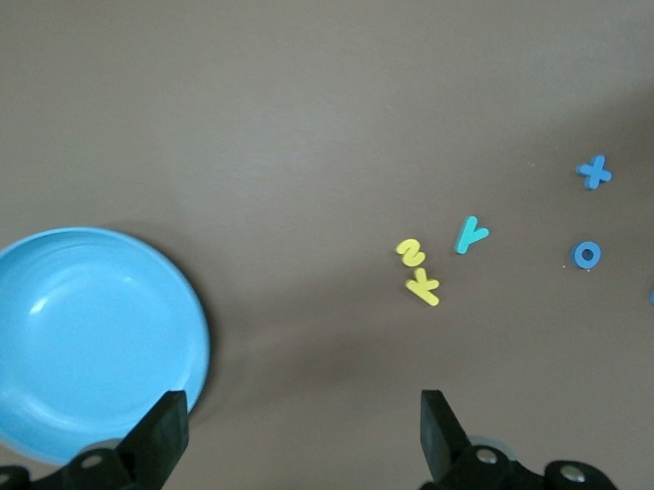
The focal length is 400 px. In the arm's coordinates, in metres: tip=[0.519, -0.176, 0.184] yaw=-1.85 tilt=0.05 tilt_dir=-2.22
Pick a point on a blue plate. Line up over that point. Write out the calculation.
Blue plate: pixel (103, 324)
Going straight down, the gripper lands at: (308, 296)
Error right in the image ≈ -0.176 m
Error up in the image ≈ -0.016 m
Image right, in the arm's axes = (cos(yaw), sin(yaw)) = (cos(-1.85), sin(-1.85)) = (-0.276, -0.961)
Image up, in the arm's axes = (-sin(yaw), cos(yaw)) = (0.961, -0.276)
Move = error right · image right + error up · image up = -0.176 · (-0.276, -0.961) + (-0.016) · (0.961, -0.276) = (0.033, 0.174) m
Target = tip + move = (0.519, -0.176) + (0.033, 0.174) = (0.552, -0.002) m
Length of the move = √(0.033² + 0.174²) = 0.177 m
Lined up to begin with (within 0.02 m)? 0.177 ≥ 0.02, so no
